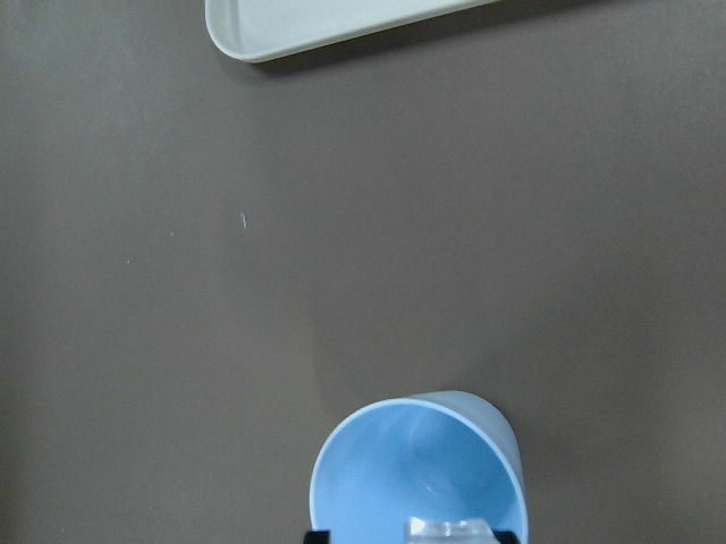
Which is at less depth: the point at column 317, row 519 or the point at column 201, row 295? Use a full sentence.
In the comparison between the point at column 317, row 519 and the point at column 201, row 295, the closer to the camera is the point at column 317, row 519.

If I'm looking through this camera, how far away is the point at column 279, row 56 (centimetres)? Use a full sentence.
By my estimate, the point at column 279, row 56 is 29.1 centimeters from the camera.

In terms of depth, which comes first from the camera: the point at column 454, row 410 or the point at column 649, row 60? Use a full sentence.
Comparing how far the point at column 454, row 410 and the point at column 649, row 60 are from the camera, the nearer is the point at column 454, row 410.

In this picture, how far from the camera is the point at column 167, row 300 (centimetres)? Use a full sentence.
Looking through the camera, the point at column 167, row 300 is about 31.9 centimeters away.

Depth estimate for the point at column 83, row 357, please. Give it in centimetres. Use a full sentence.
The range from the camera to the point at column 83, row 357 is 34.0 centimeters.

